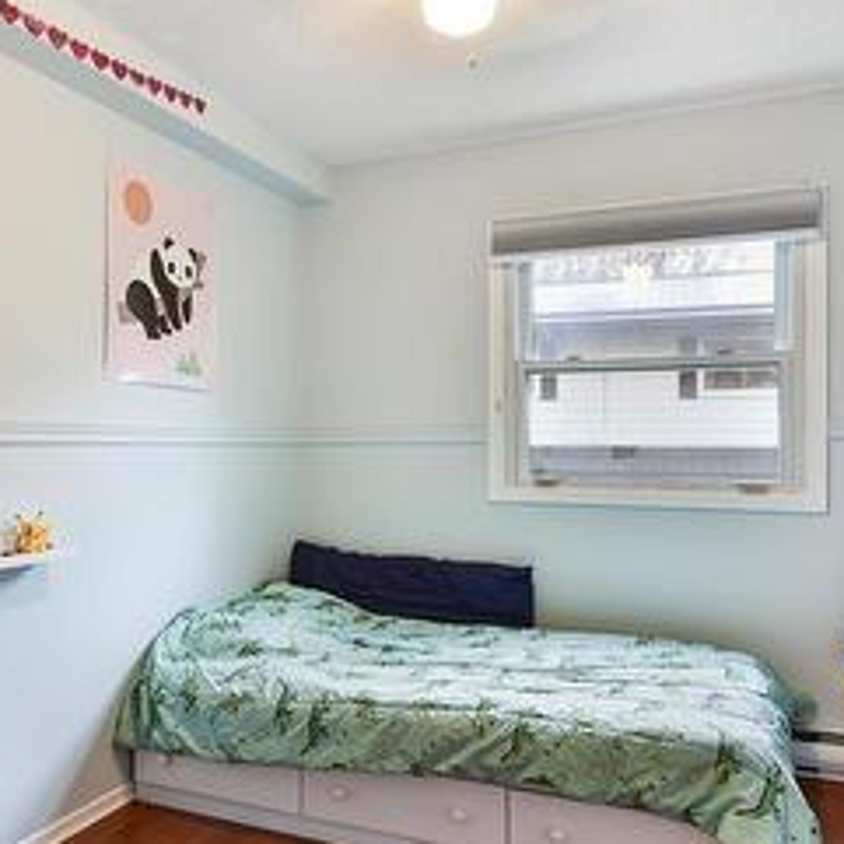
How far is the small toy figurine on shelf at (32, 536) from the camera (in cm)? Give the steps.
Endpoints: (3, 534), (55, 534)
Physical span ≈ 14.9 cm
Span in pixels = 55 - 3 = 52 px
Focal length ≈ 800 px
Distance from the camera = focal length × physical span / span in pixels = 800 × 14.9 / 52 = 229.2 cm
